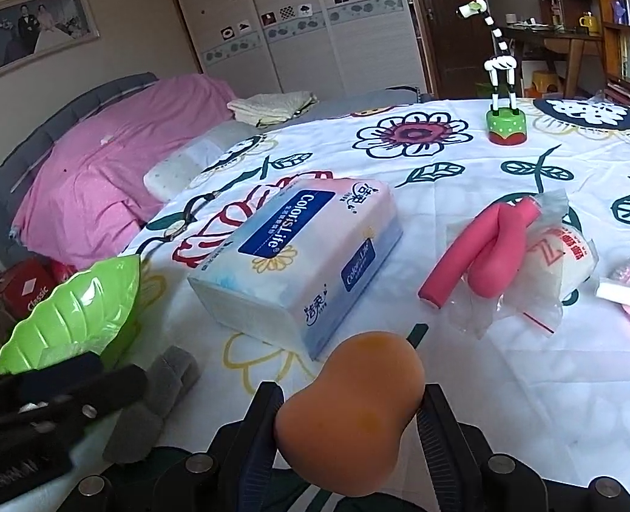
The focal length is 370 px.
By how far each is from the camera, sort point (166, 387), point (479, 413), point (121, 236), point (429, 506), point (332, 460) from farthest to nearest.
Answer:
point (121, 236), point (166, 387), point (479, 413), point (429, 506), point (332, 460)

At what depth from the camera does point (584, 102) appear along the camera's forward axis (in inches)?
15.79

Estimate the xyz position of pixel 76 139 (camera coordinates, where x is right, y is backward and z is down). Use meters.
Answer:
(-1.243, -1.590, -0.632)

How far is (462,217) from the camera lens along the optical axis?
271 mm

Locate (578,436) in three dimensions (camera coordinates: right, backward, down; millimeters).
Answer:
(117, -122, 78)

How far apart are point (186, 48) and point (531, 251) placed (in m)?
4.240

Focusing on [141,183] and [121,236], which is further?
[141,183]

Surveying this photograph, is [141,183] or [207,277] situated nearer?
[207,277]

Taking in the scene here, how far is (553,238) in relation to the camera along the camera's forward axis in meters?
0.174

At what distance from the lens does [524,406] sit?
0.144 m

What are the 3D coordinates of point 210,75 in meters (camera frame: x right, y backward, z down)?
(-1.168, -3.678, -2.005)

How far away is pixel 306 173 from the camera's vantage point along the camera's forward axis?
1.390ft

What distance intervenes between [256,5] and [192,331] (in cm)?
392.5

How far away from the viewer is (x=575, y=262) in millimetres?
164

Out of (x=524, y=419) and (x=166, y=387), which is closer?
(x=524, y=419)

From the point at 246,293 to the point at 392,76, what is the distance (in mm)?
3636

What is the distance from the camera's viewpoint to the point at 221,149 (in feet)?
5.507

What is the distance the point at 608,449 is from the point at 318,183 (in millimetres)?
246

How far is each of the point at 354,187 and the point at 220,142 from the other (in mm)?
1607

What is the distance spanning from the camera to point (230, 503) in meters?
0.062

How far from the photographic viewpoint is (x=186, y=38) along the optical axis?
3.412 m

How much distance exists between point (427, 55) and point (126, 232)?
3.089 m

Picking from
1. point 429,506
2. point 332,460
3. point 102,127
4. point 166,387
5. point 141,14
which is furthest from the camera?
point 141,14
